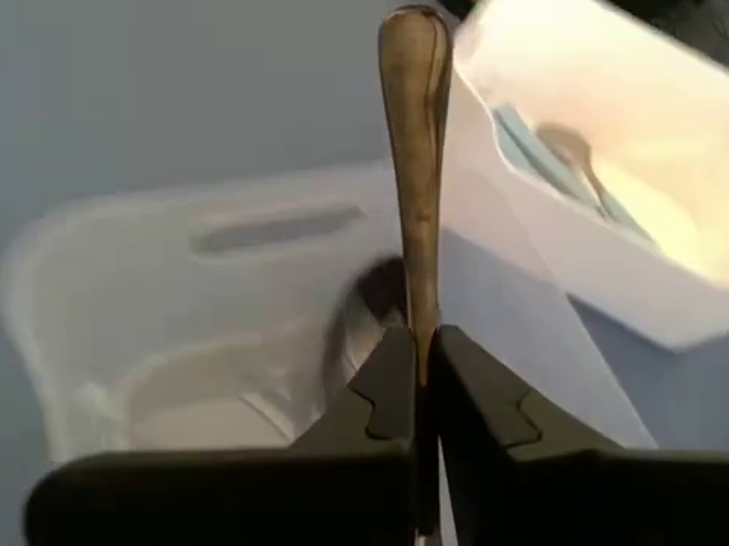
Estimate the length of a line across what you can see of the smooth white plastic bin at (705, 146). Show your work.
Actual size ≈ 14.4 cm
Edge pixels: (583, 300), (712, 62)
Size in the image = sqrt((712 - 583)^2 + (300 - 62)^2) = 271 px
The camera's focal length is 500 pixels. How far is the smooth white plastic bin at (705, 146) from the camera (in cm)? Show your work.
Distance from the camera = focal length * actual size / size in the image = 500 * 14.4 / 271 = 26.6 cm
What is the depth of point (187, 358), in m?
0.19
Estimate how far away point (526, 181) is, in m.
0.22
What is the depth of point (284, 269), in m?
0.22
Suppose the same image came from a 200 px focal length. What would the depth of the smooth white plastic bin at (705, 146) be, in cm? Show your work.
Distance from the camera = focal length * actual size / size in the image = 200 * 14.4 / 271 = 10.6 cm
